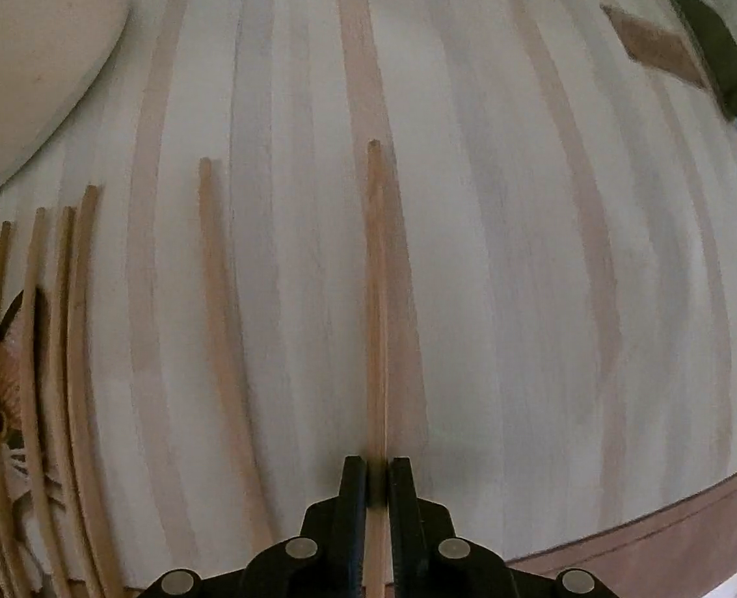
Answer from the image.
Q: depth from camera for the spot at pixel (215, 182)
(A) 0.27 meters
(B) 0.06 meters
(C) 0.13 meters
(D) 0.58 meters
A: C
Q: For this image, determine the depth of the spot at pixel (352, 176).
(A) 0.13 meters
(B) 0.21 meters
A: A
Q: If I'm looking through this camera, how far away is the spot at pixel (242, 364)?
(A) 0.04 meters
(B) 0.07 meters
(C) 0.12 meters
(D) 0.20 meters
A: C
Q: From this vantage point, how far off is the spot at pixel (289, 316)?
(A) 1.26 meters
(B) 0.12 meters
(C) 0.58 meters
(D) 0.27 meters
A: B
Q: I'd like the distance from the camera to the spot at pixel (200, 494).
(A) 0.46 meters
(B) 0.06 meters
(C) 0.23 meters
(D) 0.11 meters
A: D
Q: Let me know whether the spot at pixel (670, 316) is farther from the camera than 0.1 meters.
(A) No
(B) Yes
A: B
